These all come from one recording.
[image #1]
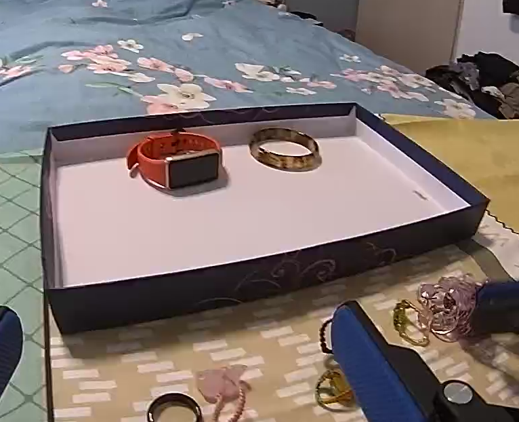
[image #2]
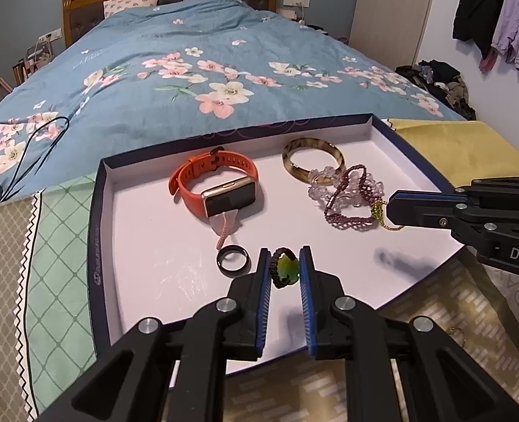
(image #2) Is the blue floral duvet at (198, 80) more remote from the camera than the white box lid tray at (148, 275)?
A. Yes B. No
A
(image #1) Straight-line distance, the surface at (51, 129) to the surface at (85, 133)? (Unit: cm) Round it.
3 cm
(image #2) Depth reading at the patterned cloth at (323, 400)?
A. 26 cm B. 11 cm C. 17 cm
B
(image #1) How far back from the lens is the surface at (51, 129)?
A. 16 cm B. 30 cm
B
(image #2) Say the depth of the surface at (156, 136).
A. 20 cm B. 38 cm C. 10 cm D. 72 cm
B
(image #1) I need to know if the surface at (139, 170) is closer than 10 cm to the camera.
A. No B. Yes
A
